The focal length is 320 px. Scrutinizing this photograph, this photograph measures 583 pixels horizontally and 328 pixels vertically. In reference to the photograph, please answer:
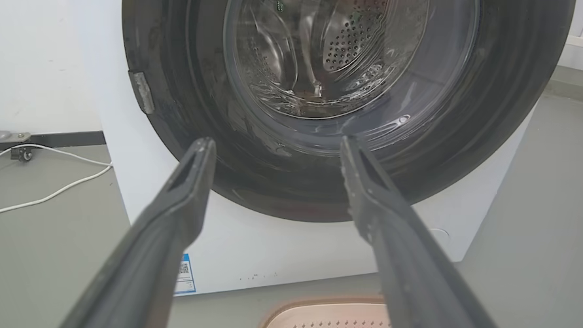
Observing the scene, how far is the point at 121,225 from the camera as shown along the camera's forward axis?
2.670ft

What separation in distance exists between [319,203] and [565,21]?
38.2 cm

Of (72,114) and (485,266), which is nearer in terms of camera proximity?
(485,266)

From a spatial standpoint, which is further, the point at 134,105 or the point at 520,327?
the point at 520,327

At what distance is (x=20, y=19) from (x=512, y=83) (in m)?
1.185

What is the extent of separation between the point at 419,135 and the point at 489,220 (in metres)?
0.526

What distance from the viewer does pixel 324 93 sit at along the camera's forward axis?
0.473 metres

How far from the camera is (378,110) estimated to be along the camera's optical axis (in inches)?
19.15

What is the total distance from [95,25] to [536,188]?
1.133 m

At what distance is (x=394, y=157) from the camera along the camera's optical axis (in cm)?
47.7

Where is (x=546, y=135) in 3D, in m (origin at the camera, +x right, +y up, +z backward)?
(0.948, 0.105, -1.179)

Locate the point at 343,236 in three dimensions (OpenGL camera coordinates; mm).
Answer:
(92, -129, -598)

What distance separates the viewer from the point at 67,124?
1060 millimetres

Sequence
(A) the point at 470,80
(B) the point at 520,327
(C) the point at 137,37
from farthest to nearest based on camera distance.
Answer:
(B) the point at 520,327, (A) the point at 470,80, (C) the point at 137,37

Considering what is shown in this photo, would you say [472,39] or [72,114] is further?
[72,114]

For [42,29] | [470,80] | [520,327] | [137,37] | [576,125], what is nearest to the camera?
[137,37]

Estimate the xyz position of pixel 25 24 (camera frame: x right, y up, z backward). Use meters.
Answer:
(-0.766, 0.397, -0.843)

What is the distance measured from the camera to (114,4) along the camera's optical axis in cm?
30.9

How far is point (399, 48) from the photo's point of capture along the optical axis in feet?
1.456

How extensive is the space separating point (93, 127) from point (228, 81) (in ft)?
3.046

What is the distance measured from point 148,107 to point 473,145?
434mm

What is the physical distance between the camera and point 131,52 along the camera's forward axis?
31.6 centimetres

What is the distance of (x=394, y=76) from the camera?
470mm
